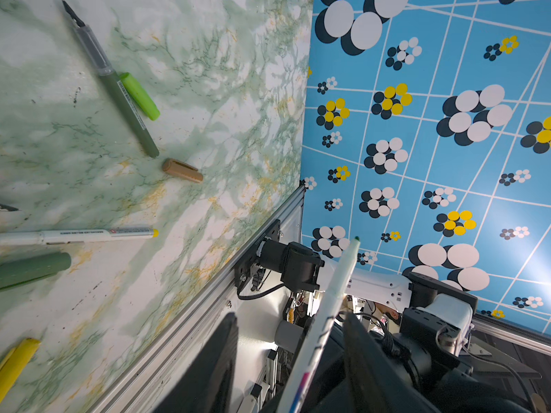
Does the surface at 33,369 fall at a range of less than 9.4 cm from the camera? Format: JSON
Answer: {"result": false}
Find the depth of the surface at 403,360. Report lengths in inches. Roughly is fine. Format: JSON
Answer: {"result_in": 7}
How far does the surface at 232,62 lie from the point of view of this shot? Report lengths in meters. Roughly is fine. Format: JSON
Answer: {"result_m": 0.33}
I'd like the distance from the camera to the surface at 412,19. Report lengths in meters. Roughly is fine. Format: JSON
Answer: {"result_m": 0.51}
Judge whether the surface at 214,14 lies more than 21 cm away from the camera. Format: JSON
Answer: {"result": true}
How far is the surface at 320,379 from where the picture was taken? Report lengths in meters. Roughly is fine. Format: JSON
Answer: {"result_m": 0.15}
